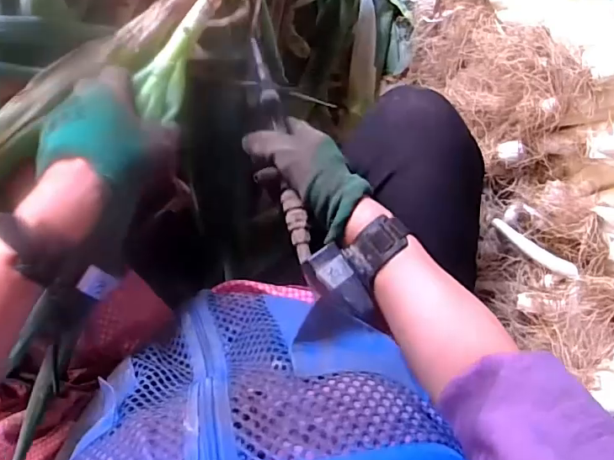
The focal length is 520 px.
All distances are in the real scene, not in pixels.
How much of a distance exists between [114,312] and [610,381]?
50.6 cm

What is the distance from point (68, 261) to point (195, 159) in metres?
0.32

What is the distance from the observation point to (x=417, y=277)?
0.43 metres

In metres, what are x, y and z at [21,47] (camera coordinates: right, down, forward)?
(-0.240, -0.163, 0.381)

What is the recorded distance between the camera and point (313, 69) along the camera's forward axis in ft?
2.94

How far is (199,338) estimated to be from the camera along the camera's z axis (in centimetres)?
38.2

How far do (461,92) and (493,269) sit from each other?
24.5cm

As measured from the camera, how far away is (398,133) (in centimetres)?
51.6

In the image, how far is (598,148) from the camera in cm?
50.9

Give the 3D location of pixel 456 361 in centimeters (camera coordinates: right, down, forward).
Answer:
(12.4, 10.2, 39.5)

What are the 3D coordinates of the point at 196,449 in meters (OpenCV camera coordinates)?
(-0.048, 0.108, 0.234)

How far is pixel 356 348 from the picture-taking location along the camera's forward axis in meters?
0.33

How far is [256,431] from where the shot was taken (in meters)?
0.25

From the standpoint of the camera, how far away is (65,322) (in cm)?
35.6

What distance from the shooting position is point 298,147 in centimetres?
48.0
